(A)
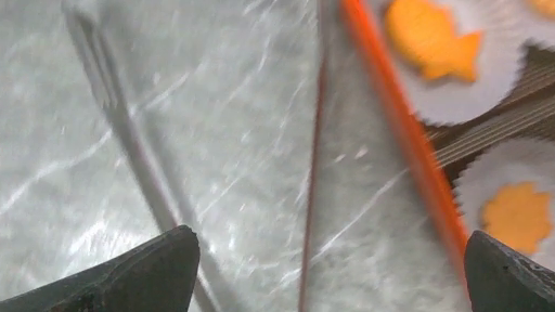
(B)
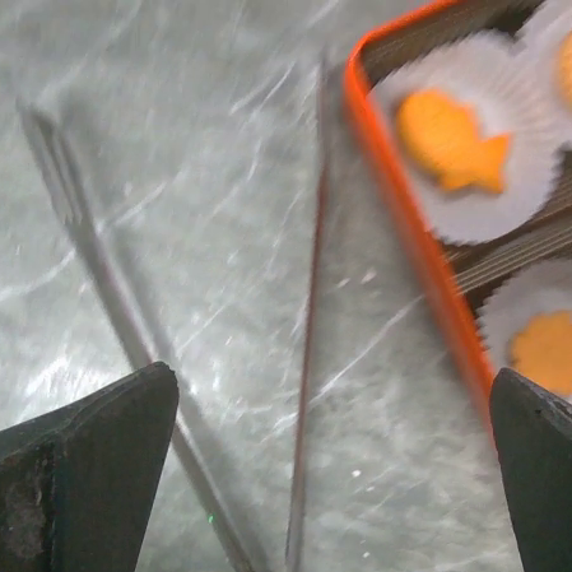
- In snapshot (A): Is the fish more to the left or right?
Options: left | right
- right
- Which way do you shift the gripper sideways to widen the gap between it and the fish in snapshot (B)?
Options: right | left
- left
